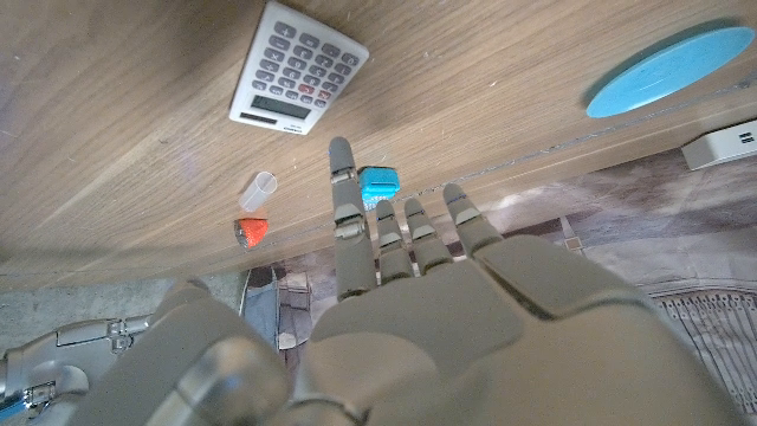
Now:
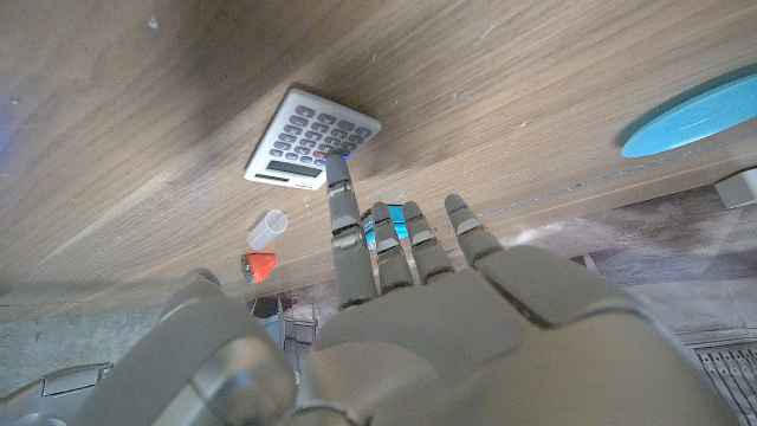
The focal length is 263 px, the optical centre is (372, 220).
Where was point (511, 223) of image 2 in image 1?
[493, 187]
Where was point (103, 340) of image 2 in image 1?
[101, 309]
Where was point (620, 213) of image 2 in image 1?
[596, 176]
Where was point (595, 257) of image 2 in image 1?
[571, 219]
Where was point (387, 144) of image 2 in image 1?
[367, 103]
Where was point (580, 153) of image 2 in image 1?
[550, 114]
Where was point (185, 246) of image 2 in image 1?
[178, 210]
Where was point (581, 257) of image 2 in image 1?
[558, 219]
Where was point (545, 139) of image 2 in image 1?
[516, 99]
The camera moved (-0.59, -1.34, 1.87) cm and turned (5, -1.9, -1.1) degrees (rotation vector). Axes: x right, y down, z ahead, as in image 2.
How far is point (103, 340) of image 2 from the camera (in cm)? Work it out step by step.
In image 1: (101, 309)
Lens distortion: small, but non-square pixels can throw off triangulation
Estimated depth ≈ 73.2 cm
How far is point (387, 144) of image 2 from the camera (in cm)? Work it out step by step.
In image 1: (367, 103)
Lens distortion: small, but non-square pixels can throw off triangulation
Estimated depth ≈ 17.5 cm
